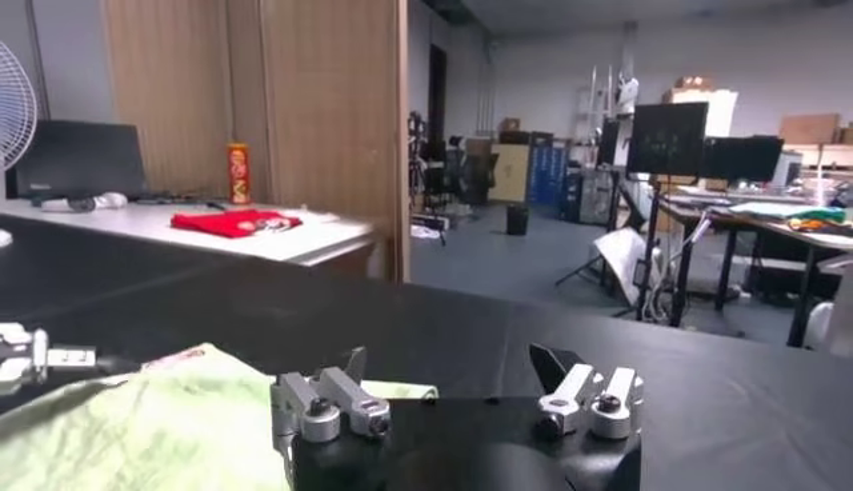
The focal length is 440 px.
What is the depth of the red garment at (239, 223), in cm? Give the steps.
Actual span ≈ 30.3 cm
Opposite edges: (174, 228), (299, 220)
Span in pixels = √((299 - 174)² + (228 - 220)²) = 125 px
Distance from the camera = focal length × actual span / span in pixels = 440 × 30.3 / 125 = 106.7 cm
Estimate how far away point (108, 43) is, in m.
1.756
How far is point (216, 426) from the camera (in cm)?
32.0
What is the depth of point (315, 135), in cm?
159.8
